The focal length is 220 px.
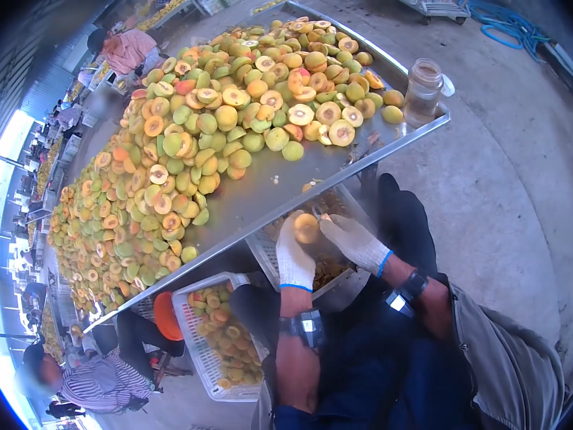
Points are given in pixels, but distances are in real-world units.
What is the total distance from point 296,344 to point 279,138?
1.625 feet

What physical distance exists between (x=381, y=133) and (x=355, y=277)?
1.952 feet

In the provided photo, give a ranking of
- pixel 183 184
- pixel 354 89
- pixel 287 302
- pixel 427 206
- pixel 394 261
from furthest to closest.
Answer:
pixel 427 206 > pixel 183 184 > pixel 354 89 > pixel 287 302 > pixel 394 261

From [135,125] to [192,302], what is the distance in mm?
785

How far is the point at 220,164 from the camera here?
0.646m

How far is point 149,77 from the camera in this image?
533mm

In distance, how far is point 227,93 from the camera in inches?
21.05

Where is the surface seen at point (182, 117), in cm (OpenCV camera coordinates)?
(-28.2, -26.3, 50.6)

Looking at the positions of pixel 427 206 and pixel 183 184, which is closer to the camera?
pixel 183 184

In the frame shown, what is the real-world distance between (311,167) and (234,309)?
0.437m

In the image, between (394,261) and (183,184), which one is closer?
(394,261)

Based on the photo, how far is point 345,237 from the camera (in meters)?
0.384

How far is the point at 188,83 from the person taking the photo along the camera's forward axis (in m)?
0.503

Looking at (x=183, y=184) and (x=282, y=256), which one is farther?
(x=183, y=184)

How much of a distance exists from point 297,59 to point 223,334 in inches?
41.47

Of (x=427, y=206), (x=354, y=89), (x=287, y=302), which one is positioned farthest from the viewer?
(x=427, y=206)

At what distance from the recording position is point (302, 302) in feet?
1.296

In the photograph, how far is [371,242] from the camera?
36.9 centimetres

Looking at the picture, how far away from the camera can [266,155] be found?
0.650 meters

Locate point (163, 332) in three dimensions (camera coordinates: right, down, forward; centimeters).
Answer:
(-63.3, 59.0, 88.2)

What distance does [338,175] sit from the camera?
495mm

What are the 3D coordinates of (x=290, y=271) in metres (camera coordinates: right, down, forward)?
(0.006, 0.104, 0.394)

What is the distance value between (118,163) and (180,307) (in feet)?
2.071
